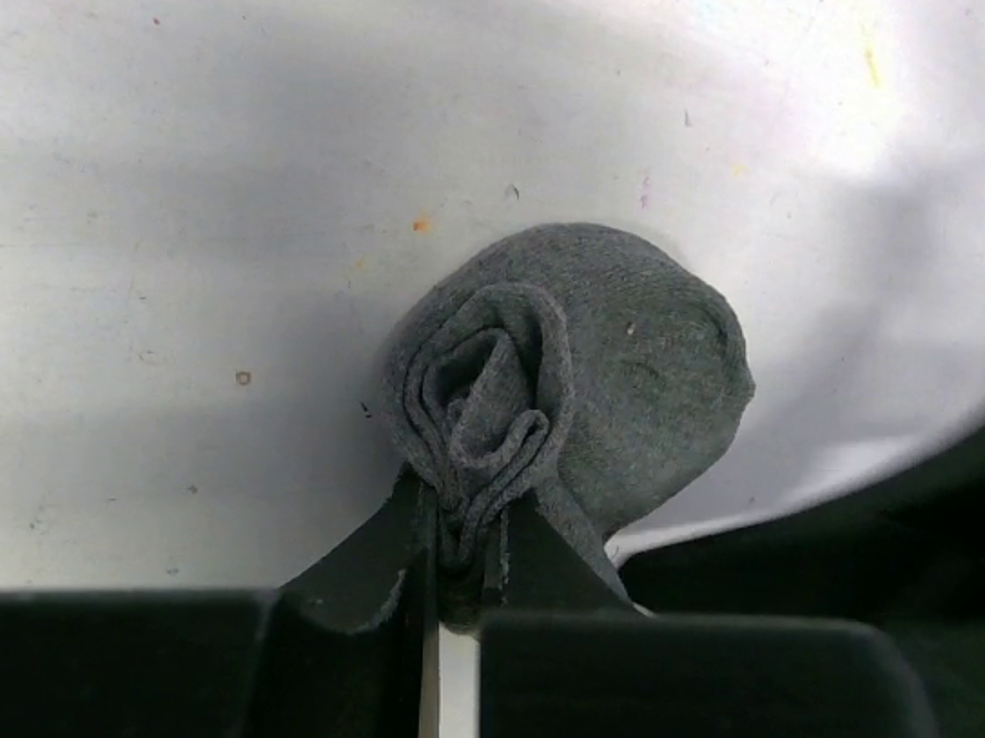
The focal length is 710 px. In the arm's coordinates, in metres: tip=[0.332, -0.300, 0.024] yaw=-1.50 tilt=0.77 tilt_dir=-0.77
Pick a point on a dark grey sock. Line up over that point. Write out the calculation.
Dark grey sock: at (570, 369)
Spot straight below the gripper: (446, 448)
Error right in the image ~ 0.015 m
Error up in the image ~ 0.024 m
Image right, in the arm's axes = (cos(yaw), sin(yaw)) = (cos(-1.50), sin(-1.50)) = (0.071, -0.997)
Image up, in the arm's axes = (-sin(yaw), cos(yaw)) = (0.997, 0.071)
Move = error right * image right + error up * image up = 0.015 * (0.071, -0.997) + 0.024 * (0.997, 0.071) = (0.025, -0.013) m
Goal = tip + move = (0.332, -0.300) + (0.025, -0.013) = (0.357, -0.313) m
Length of the move = sqrt(0.025**2 + (-0.013)**2) = 0.028 m
Lined up already (within 0.02 m)? 0.028 >= 0.02, so no
